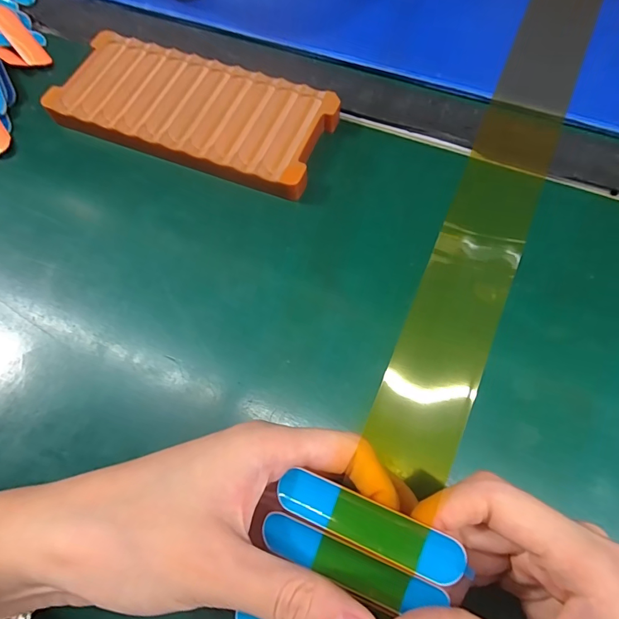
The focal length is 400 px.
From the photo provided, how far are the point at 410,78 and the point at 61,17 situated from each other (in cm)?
26.2

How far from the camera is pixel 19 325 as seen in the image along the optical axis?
210mm

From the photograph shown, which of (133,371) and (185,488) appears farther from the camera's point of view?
(133,371)

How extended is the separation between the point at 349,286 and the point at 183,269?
0.09m

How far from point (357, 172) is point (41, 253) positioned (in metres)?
0.19

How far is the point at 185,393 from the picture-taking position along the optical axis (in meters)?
0.20

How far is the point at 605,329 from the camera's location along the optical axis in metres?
0.20

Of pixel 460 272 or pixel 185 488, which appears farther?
pixel 460 272

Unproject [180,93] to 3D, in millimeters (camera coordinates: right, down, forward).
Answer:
(-82, -138, 257)

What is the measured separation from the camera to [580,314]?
20.7 centimetres

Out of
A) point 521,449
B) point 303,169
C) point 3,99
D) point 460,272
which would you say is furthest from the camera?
point 3,99

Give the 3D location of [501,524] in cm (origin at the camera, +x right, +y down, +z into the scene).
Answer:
(5.9, 6.5, 12.3)

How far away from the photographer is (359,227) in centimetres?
22.9

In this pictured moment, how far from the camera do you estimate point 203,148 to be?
0.780 feet

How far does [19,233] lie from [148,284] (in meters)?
0.09

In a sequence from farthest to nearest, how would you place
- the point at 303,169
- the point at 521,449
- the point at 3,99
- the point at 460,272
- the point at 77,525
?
the point at 3,99, the point at 303,169, the point at 521,449, the point at 460,272, the point at 77,525

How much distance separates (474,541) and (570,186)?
7.95 inches

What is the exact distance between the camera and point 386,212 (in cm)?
23.1

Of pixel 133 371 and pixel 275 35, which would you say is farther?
pixel 275 35

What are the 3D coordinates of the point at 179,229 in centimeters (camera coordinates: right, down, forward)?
(-7.6, -4.7, 23.7)

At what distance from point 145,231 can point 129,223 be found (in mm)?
11

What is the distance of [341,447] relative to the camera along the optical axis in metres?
0.14

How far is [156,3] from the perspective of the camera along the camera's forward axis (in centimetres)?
30.6
